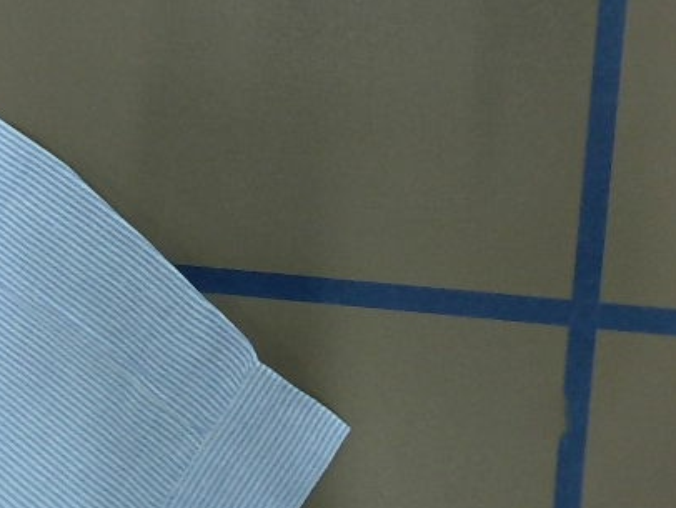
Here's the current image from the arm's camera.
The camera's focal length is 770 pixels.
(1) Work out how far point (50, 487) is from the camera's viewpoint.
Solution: Roughly 0.263 meters.
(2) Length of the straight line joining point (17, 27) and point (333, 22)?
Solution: ~0.112 meters
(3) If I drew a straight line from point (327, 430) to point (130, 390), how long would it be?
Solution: I get 0.068 meters.
